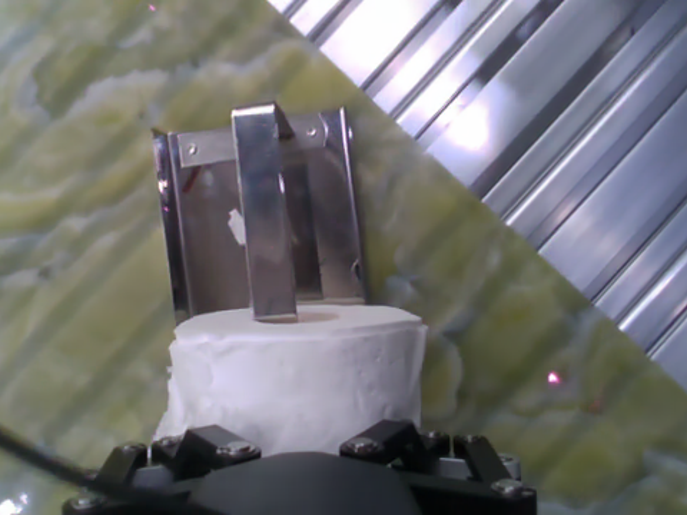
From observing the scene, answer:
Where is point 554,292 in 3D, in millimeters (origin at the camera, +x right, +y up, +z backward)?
(109, -18, -342)

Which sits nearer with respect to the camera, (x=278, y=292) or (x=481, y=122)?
(x=278, y=292)

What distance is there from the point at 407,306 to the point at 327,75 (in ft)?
0.426

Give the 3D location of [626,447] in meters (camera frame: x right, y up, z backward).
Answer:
(0.144, -0.097, -0.341)

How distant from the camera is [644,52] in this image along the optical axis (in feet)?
1.142

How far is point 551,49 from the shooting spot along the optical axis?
0.347m

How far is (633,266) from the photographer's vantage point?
34.5 centimetres

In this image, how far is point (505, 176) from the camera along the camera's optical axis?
34.4 centimetres

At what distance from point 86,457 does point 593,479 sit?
0.263 metres

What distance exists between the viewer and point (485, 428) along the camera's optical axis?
0.340 meters

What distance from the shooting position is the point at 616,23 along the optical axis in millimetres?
348

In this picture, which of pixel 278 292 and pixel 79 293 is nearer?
pixel 278 292

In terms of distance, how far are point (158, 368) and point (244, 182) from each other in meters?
0.133

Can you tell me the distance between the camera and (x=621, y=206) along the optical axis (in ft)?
1.134

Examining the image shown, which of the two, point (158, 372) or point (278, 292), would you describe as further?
point (158, 372)

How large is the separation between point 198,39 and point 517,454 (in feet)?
0.900

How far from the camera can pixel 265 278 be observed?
255 mm

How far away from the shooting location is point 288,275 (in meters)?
0.255

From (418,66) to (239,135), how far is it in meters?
0.130

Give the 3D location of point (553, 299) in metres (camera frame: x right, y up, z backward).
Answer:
(0.109, -0.022, -0.342)

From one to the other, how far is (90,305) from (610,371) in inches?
10.74
